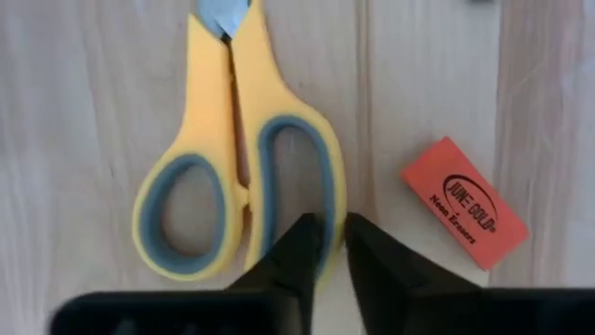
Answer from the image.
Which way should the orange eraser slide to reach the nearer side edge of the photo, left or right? right
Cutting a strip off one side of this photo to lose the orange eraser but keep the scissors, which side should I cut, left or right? right
